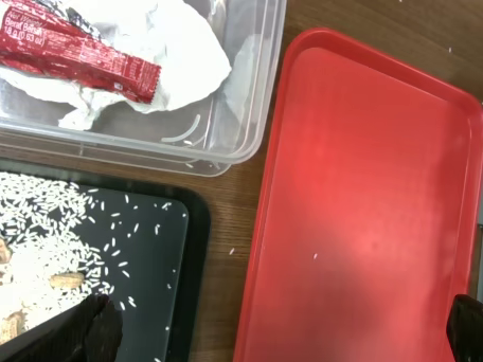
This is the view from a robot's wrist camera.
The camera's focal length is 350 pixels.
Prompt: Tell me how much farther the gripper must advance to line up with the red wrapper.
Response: 0.154 meters

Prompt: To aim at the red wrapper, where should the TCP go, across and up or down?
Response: 0.166 meters left; 0.068 meters up

